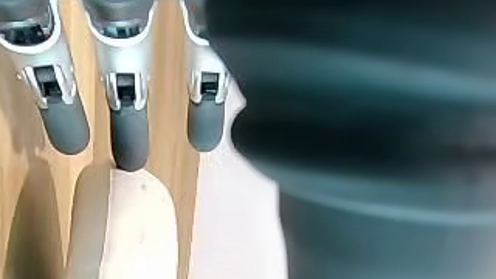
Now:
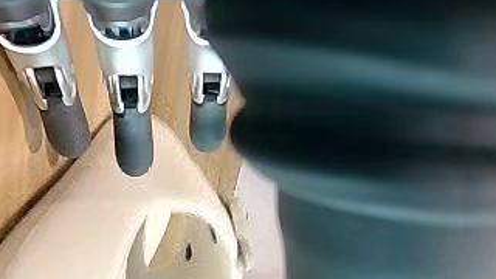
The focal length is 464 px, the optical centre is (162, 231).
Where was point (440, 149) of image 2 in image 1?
on the gripper
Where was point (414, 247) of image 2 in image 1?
on the gripper
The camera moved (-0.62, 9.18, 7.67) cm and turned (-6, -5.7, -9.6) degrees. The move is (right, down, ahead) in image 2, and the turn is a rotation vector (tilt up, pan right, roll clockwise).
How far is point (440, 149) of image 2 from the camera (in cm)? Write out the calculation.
Match in image 1: it moves with the camera, so can't triangulate
Depth ≈ 4.6 cm
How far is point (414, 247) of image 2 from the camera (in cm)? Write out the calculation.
Match in image 1: it moves with the camera, so can't triangulate
Depth ≈ 4.9 cm
